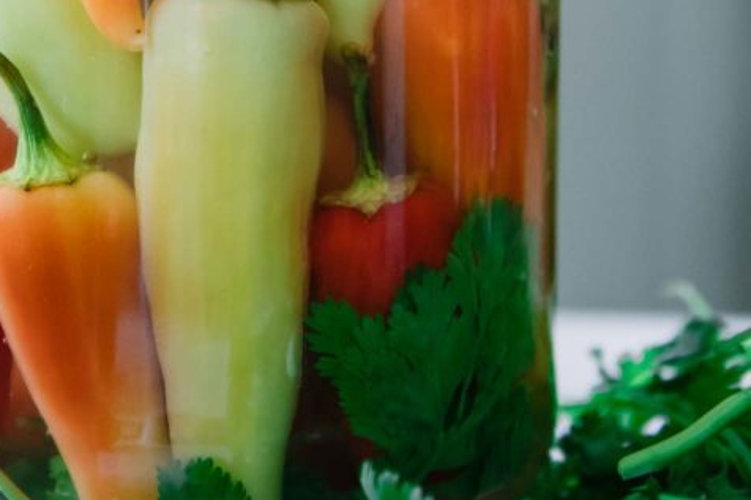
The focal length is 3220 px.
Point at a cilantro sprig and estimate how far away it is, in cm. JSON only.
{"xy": [453, 373], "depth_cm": 54.6}
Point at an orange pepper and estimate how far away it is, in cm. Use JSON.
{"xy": [74, 316], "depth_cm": 53.9}
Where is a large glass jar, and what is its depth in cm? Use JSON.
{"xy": [218, 37], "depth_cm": 52.9}
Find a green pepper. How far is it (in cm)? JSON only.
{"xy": [234, 201], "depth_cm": 53.2}
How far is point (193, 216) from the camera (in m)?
0.533
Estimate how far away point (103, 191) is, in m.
0.534
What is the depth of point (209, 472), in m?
0.536
